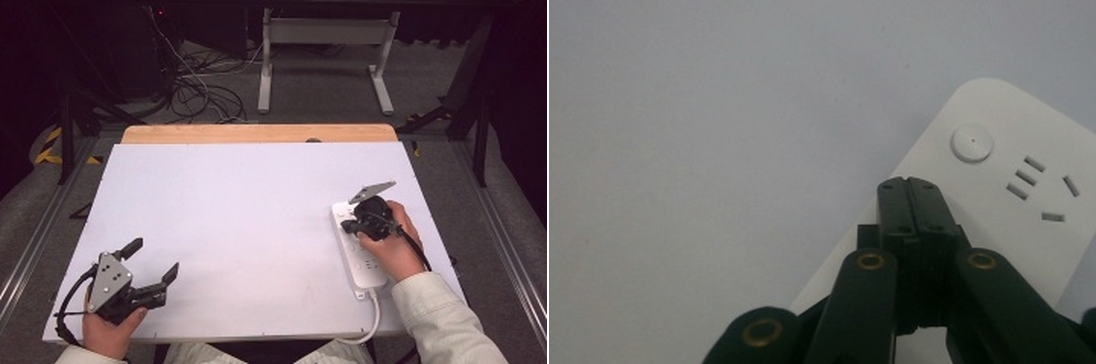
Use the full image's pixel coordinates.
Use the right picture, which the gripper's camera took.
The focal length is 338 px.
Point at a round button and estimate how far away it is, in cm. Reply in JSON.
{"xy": [971, 143], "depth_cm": 11.8}
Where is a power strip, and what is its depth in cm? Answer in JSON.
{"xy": [1036, 194], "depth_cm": 11.4}
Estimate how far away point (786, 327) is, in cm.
5.4
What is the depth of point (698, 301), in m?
0.132
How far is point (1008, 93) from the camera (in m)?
0.126
